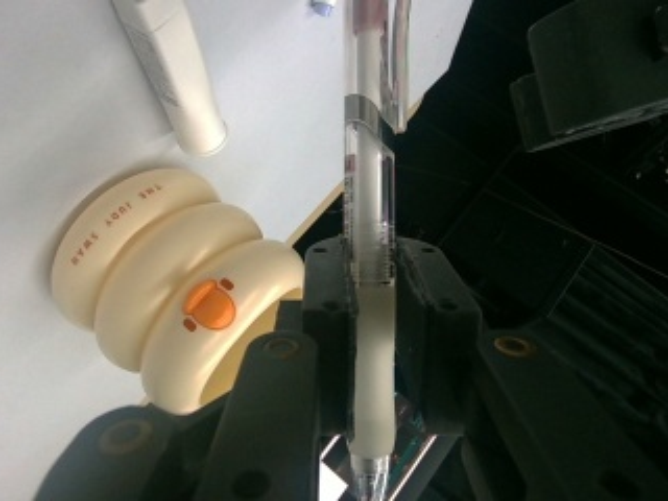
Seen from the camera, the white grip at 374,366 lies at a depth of 9 centimeters.
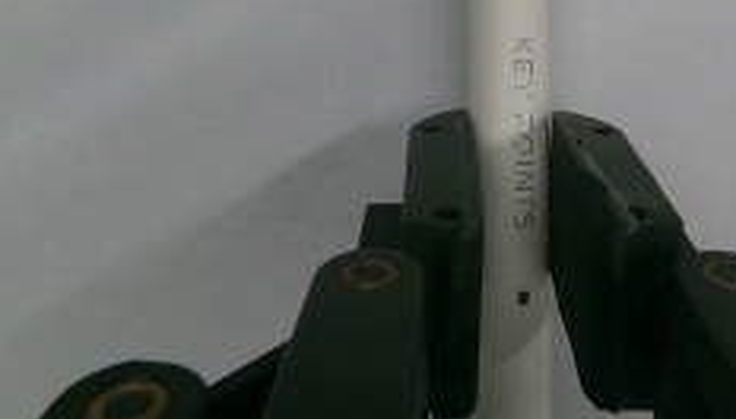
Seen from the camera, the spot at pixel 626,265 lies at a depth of 7 centimeters.
